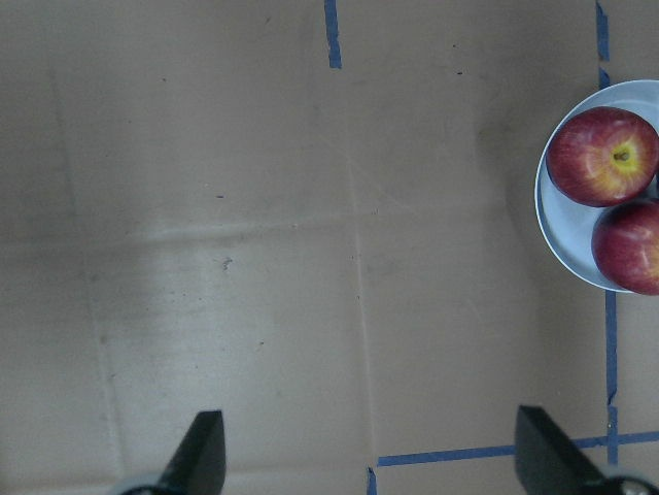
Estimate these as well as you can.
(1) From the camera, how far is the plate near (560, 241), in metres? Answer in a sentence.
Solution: Relative to the camera, the plate near (560, 241) sits at a depth of 0.424 metres.
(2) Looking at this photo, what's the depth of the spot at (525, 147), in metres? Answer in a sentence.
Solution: The range from the camera to the spot at (525, 147) is 0.425 metres.
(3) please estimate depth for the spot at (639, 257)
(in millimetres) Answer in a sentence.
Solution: The spot at (639, 257) sits 373 millimetres from the camera.
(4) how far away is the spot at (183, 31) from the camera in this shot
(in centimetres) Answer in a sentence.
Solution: The spot at (183, 31) sits 41.3 centimetres from the camera.
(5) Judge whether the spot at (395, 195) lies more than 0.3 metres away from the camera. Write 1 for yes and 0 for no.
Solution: 1
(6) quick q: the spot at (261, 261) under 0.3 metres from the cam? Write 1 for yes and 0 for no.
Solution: 0
